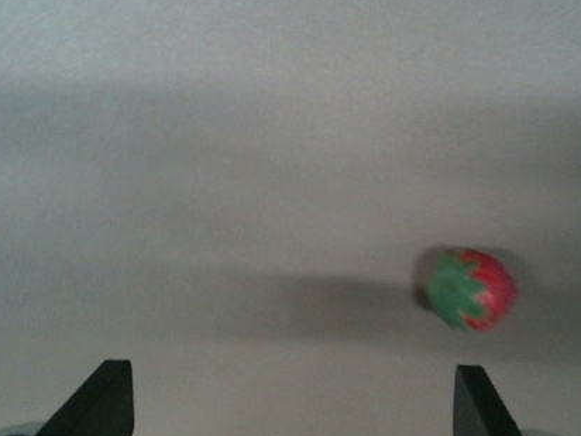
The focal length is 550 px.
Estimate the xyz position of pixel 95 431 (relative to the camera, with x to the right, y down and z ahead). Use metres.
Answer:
(-0.045, 0.050, 0.133)

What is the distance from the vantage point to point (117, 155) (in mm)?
232

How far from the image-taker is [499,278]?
204mm

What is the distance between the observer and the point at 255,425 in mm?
259

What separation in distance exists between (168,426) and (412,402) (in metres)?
0.115

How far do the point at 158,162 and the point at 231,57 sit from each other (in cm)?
5.4

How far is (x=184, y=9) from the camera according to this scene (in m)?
0.211

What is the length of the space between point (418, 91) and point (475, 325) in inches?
3.65

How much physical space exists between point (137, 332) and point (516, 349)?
168mm

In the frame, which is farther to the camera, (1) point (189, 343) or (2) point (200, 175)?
(1) point (189, 343)

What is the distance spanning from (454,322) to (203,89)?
0.443 ft

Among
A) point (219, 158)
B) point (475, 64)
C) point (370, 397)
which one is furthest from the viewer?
point (370, 397)

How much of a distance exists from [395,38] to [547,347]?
14.5 centimetres

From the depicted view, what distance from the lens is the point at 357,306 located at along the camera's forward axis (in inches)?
9.28

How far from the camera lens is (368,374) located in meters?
0.244

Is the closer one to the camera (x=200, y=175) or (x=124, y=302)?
(x=200, y=175)

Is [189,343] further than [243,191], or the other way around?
[189,343]

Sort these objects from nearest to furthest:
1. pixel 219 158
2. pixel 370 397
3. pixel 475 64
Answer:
pixel 475 64 < pixel 219 158 < pixel 370 397

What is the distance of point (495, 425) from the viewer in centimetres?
11.8

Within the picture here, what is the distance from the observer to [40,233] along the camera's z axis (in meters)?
0.247

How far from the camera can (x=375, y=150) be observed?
0.708 ft

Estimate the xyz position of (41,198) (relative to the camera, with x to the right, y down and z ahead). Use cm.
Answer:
(-10.7, -0.9, 24.2)

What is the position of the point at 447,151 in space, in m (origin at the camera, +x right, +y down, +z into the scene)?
(0.062, -0.026, 0.212)
